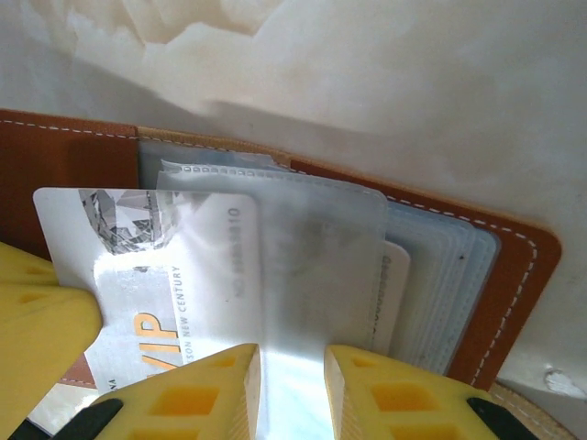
(1) If the arm must stay on the far side of the pale credit card at (168, 260) from the wallet at (46, 150), which side of the pale credit card at (168, 260) should it be on, left or right?
Solution: right
(2) Should I tell a person facing the camera to turn to their left from the pale credit card at (168, 260) to find the wallet at (46, 150)?
Solution: no
